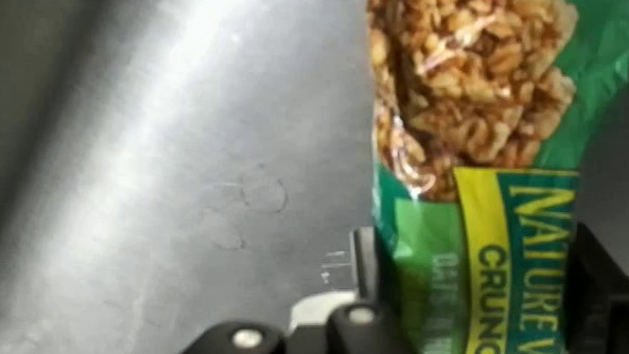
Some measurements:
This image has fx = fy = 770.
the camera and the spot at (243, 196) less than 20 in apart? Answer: yep
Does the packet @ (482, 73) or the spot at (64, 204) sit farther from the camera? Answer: Probably the spot at (64, 204).
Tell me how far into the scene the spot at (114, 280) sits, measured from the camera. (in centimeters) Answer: I'd say 28.1 cm.
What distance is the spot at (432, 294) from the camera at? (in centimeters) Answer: Roughly 14.7 cm.
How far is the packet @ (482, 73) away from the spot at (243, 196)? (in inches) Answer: ~5.1 in
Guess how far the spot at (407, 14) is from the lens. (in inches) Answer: 5.3 in, roughly.
